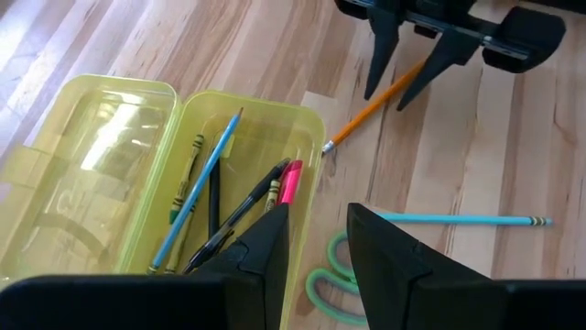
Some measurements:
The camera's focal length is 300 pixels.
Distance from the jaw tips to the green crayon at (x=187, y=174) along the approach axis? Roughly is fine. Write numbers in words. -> eighteen centimetres
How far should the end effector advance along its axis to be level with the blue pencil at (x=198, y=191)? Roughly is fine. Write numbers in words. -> sixteen centimetres
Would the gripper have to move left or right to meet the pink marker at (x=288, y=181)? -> left
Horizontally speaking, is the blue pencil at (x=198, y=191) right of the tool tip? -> no
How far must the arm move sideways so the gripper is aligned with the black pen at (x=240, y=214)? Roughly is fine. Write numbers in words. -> left: six centimetres
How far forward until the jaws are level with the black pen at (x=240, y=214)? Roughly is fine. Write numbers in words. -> fifteen centimetres
